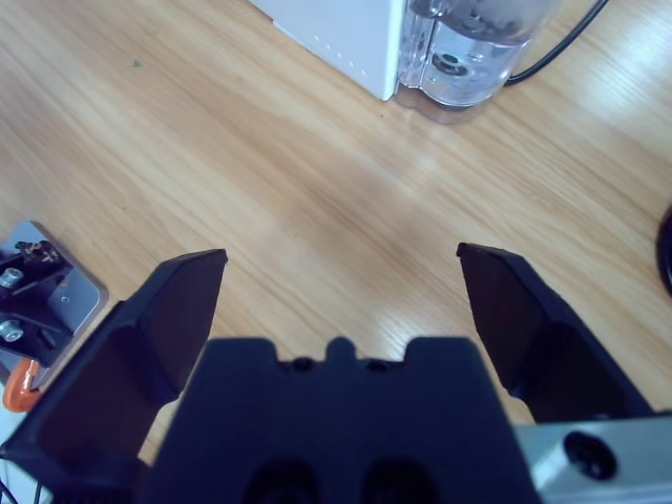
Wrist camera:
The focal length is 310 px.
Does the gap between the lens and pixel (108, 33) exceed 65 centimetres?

No

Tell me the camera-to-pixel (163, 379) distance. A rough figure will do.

8 centimetres or so.

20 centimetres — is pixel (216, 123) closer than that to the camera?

No

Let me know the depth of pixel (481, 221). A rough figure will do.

It's about 24 centimetres away.

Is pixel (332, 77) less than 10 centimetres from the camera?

No

